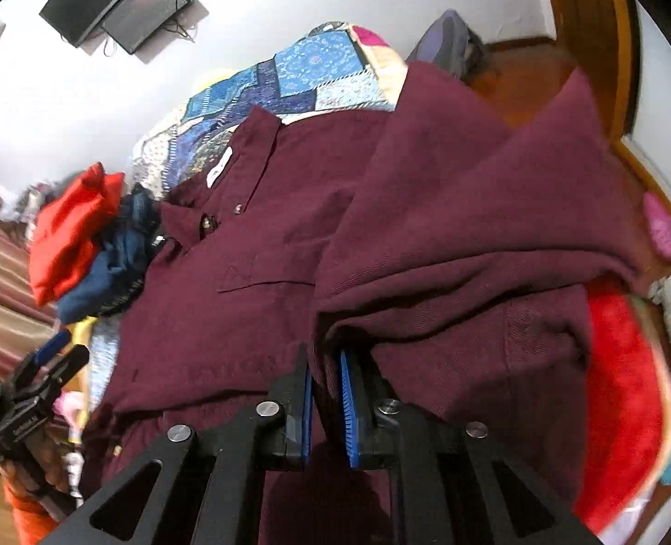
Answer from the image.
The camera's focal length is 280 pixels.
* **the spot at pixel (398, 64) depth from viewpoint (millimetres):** 512
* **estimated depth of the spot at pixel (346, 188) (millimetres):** 191
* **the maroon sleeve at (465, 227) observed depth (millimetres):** 117
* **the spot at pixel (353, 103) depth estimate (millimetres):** 440
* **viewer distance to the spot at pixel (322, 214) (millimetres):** 182
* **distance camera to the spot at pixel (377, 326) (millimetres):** 115
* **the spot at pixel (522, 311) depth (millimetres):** 100
